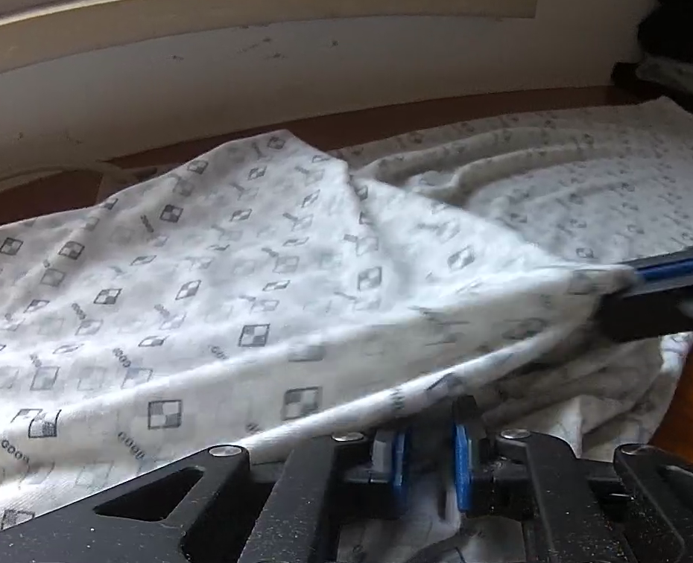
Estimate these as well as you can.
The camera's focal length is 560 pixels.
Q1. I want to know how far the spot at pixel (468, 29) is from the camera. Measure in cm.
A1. 47.0cm

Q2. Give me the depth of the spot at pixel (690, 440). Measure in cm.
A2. 16.5cm

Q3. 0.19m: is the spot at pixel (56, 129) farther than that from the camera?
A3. yep

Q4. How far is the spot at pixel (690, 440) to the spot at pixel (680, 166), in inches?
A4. 11.6in

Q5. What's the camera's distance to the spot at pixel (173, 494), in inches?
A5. 3.4in

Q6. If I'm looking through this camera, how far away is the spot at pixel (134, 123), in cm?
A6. 35.5cm

